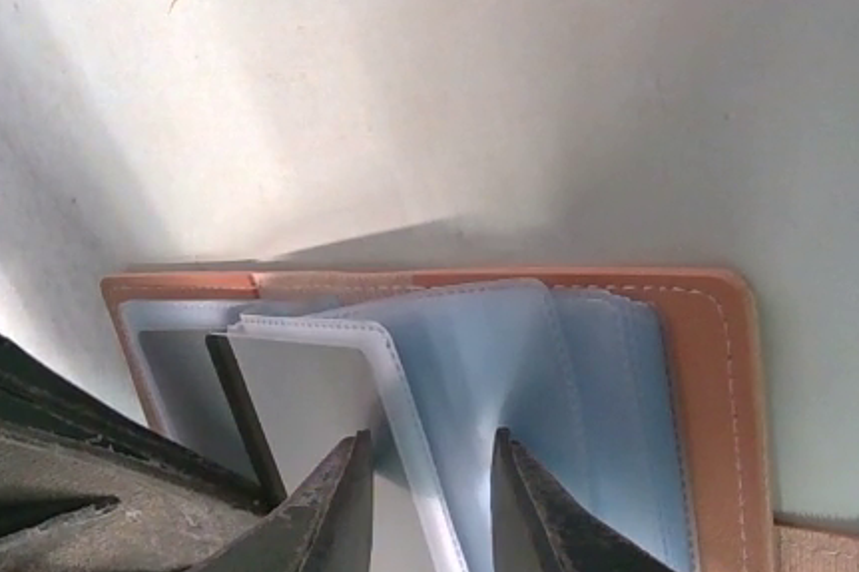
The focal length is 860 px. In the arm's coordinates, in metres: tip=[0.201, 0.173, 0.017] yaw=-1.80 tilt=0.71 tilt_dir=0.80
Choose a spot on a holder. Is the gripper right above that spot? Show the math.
Holder: pixel (718, 401)
Spot straight below the gripper: (442, 448)
Error right in the picture ~ 0.043 m
Error up in the picture ~ 0.022 m
Picture right, in the arm's axes = (cos(yaw), sin(yaw)) = (cos(-1.80), sin(-1.80)) = (-0.227, -0.974)
Picture up, in the arm's axes = (-sin(yaw), cos(yaw)) = (0.974, -0.227)
Move = error right * picture right + error up * picture up = 0.043 * (-0.227, -0.974) + 0.022 * (0.974, -0.227) = (0.012, -0.047) m
Target = tip + move = (0.201, 0.173) + (0.012, -0.047) = (0.213, 0.126) m
Distance to move = sqrt(0.012**2 + (-0.047)**2) = 0.049 m
Lined up (within 0.02 m)? 0.049 >= 0.02, so no
